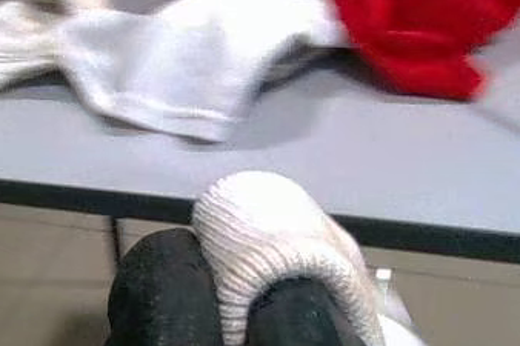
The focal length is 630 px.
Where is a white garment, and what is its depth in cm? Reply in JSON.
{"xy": [182, 65], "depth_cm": 33.0}
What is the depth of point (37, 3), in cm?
44.8
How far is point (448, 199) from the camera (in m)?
0.26
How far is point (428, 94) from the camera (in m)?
0.33
